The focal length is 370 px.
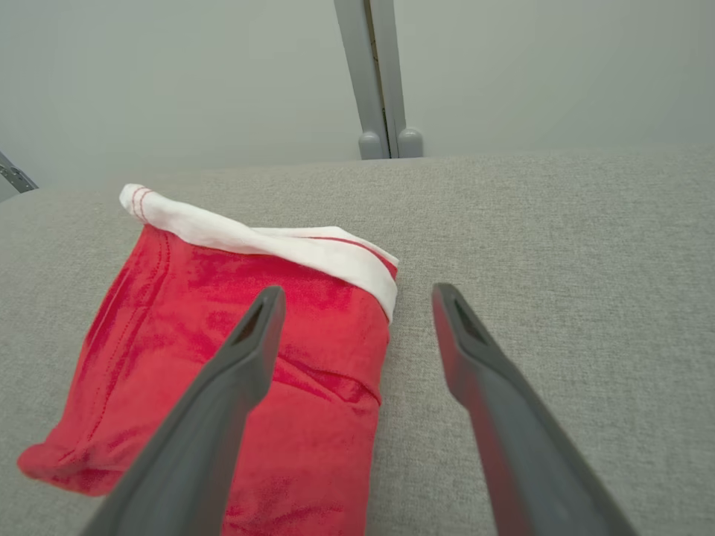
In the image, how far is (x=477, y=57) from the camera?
1.661ft

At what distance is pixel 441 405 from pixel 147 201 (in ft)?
0.598

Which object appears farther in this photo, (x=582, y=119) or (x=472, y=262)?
(x=582, y=119)

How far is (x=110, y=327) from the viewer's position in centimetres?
18.8

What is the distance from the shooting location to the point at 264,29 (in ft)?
1.772

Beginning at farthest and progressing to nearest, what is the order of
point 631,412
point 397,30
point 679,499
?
point 397,30 > point 631,412 > point 679,499

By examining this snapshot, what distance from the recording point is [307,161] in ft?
2.320

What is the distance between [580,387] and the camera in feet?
0.579

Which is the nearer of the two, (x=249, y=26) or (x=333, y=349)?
(x=333, y=349)

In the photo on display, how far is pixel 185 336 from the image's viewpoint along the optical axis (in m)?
0.183

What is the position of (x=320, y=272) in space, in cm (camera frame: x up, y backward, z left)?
(-0.2, -18.8, 1.8)

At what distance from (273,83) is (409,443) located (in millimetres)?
601

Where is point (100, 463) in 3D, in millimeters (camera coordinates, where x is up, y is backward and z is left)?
(-85, -154, 112)

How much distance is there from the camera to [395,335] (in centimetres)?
21.2

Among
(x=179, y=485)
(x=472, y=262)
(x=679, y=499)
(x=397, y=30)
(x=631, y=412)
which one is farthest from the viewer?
(x=397, y=30)

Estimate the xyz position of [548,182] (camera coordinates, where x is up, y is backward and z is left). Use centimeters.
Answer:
(6.6, -28.6, -14.8)

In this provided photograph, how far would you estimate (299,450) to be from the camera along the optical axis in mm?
139

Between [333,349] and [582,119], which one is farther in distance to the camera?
[582,119]

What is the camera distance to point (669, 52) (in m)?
0.449

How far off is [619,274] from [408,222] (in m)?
0.135

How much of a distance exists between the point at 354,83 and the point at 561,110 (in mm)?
308

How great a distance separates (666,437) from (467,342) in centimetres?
13.8

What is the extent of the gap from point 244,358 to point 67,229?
1.367 feet
